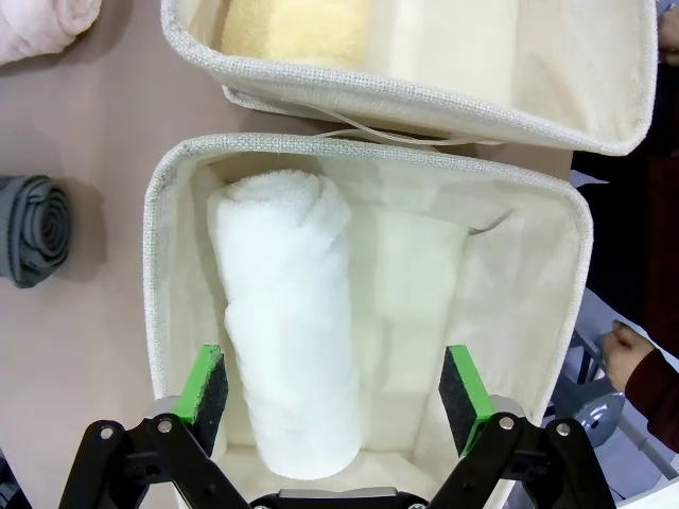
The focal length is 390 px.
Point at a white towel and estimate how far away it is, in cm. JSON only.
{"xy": [288, 339], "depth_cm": 21.1}
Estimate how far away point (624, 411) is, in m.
1.106
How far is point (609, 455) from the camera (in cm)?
117.1
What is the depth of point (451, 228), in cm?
28.1
